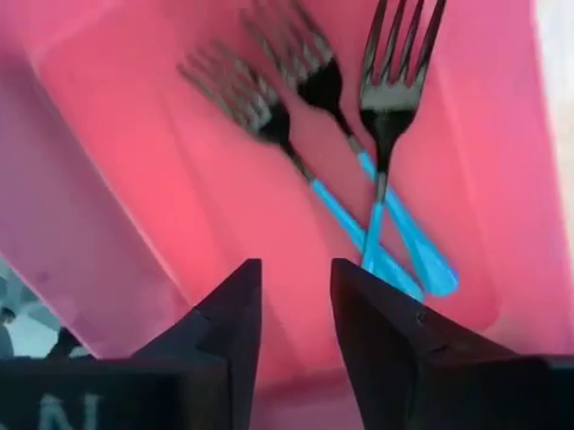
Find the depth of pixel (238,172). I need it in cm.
approximately 19.4 centimetres
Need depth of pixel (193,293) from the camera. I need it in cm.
approximately 23.4 centimetres
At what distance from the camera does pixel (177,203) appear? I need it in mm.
approximately 205 millimetres
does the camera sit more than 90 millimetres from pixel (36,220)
yes
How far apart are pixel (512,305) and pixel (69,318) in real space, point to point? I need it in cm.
approximately 21.7 centimetres
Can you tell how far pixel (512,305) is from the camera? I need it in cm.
approximately 20.8 centimetres
